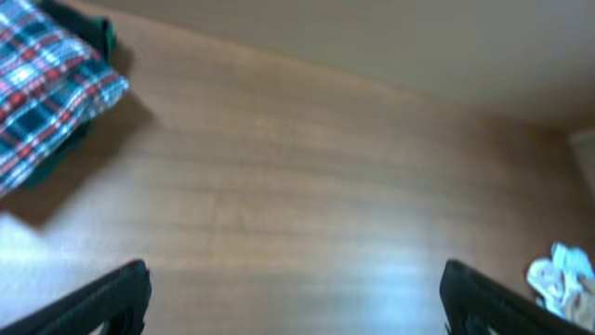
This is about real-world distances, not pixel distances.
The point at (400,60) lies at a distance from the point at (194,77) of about 38 cm.
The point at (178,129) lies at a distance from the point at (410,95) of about 49 cm.
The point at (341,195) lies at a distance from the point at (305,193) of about 6 cm.
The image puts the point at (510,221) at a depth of 63 cm.
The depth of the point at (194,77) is 48 cm.
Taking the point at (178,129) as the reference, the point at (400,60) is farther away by 14 cm.
